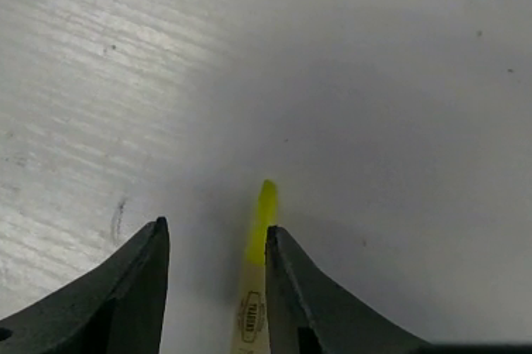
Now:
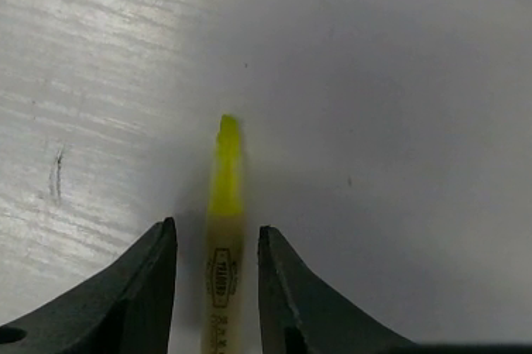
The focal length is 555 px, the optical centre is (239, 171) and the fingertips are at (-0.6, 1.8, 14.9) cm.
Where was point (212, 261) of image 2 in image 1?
[245, 302]
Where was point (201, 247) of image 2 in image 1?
[237, 290]
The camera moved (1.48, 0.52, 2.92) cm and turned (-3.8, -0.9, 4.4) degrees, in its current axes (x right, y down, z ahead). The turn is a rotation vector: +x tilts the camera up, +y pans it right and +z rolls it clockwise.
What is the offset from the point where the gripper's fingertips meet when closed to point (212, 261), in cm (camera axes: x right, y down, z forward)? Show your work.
Same point in image 1: (245, 302)
Lens distortion: small
Without the rotation = (245, 302) rotated by (3.8, 0.9, -4.4) degrees = (262, 263)
Disparity in x = 262 - 212 = 50 px
Pixels from centre = 262 - 239 = 23 px
Depth = (focal length × move right - pixels from centre × move ahead) / disparity = (555 × 1.48 - 23 × 2.92) / 50 = (821.4 - 67.16) / 50 = 754.24 / 50 = 15.1 cm
Right of the camera = (x - centre x) × depth / focal length = (212 - 239) × 15.1 / 555 = -0.7 cm
Down from the camera = (y - centre y) × depth / focal length = (261 - 171) × 15.1 / 555 = 2.4 cm
Offset = (right, down, depth) - fingertips = (-0.7, 2.4, 15.1) - (-0.6, 1.8, 14.9) = (-0.1, 0.6, 0.2) cm
Between the fingers? yes
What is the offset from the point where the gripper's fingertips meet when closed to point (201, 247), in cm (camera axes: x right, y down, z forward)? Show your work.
Same point in image 1: (237, 290)
Lens distortion: small
Without the rotation = (237, 290) rotated by (3.8, 0.9, -4.4) degrees = (253, 252)
Disparity in x = 253 - 201 = 52 px
Pixels from centre = 253 - 239 = 14 px
Depth = (focal length × move right - pixels from centre × move ahead) / disparity = (555 × 1.48 - 14 × 2.92) / 52 = (821.4 - 40.88) / 52 = 780.52 / 52 = 15.0 cm
Right of the camera = (x - centre x) × depth / focal length = (201 - 239) × 15.0 / 555 = -1.0 cm
Down from the camera = (y - centre y) × depth / focal length = (247 - 171) × 15.0 / 555 = 2.1 cm
Offset = (right, down, depth) - fingertips = (-1.0, 2.1, 15.0) - (-0.6, 1.8, 14.9) = (-0.4, 0.3, 0.1) cm
Between the fingers? yes
